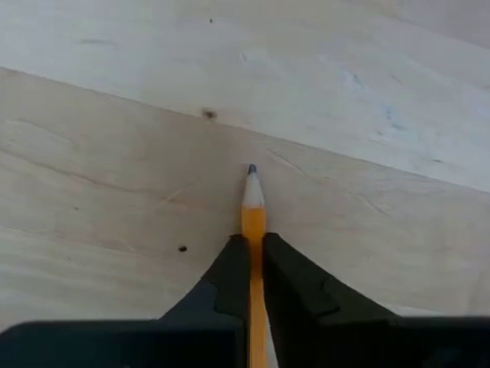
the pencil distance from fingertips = 19 mm.
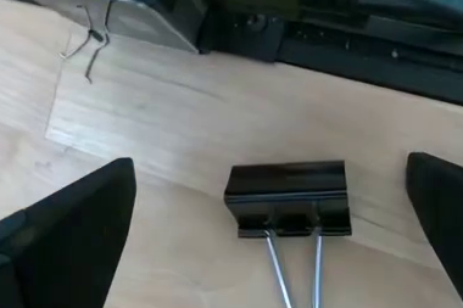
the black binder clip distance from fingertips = 11 mm.
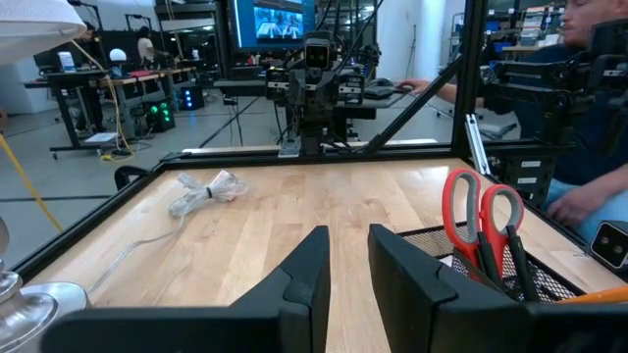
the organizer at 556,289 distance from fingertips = 367 mm.
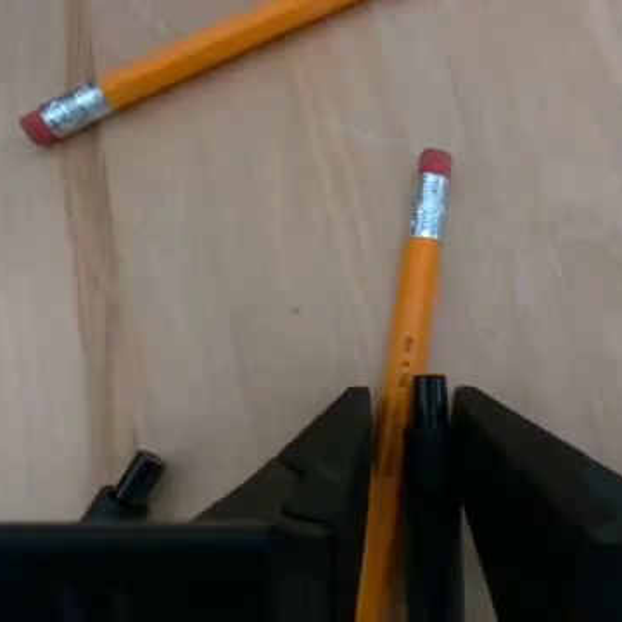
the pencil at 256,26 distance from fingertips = 88 mm.
